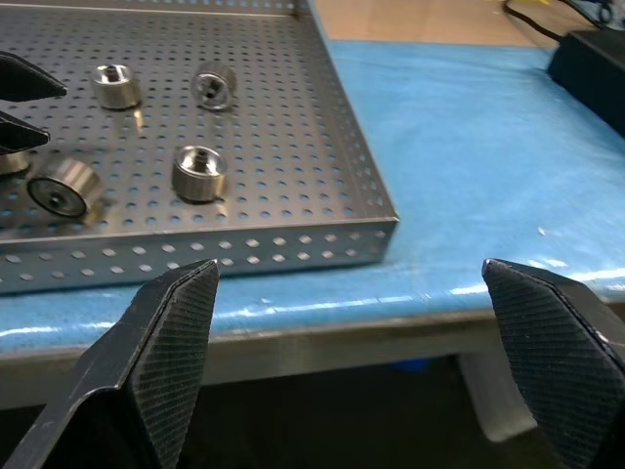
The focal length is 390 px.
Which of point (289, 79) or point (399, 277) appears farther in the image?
point (289, 79)

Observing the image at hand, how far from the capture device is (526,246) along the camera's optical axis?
0.908 ft

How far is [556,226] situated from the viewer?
0.294 m

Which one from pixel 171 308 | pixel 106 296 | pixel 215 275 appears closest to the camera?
pixel 171 308

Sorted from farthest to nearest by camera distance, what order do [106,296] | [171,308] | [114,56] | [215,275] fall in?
1. [114,56]
2. [106,296]
3. [215,275]
4. [171,308]

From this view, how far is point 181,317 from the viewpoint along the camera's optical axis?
77mm

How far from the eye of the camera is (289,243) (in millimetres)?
222

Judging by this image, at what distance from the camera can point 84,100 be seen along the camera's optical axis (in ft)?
1.114

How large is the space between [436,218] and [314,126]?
0.136m

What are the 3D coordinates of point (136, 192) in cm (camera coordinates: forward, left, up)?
(27.3, 12.1, 3.1)

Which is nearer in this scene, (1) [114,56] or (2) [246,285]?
(2) [246,285]

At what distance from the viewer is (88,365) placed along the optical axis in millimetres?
60

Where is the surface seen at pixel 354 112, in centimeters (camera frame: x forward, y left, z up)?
(30.0, -3.8, 9.7)

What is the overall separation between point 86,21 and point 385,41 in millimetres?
354

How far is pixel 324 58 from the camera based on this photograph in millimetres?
373

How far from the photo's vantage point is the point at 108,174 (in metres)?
0.281

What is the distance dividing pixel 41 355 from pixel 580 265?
345mm

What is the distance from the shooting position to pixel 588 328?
0.066 m

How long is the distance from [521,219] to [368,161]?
0.430 feet

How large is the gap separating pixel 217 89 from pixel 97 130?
0.344 feet

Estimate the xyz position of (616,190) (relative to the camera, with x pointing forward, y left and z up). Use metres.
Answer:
(0.332, -0.270, 0.041)

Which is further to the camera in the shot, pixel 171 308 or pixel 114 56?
pixel 114 56

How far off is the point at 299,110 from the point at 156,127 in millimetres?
127
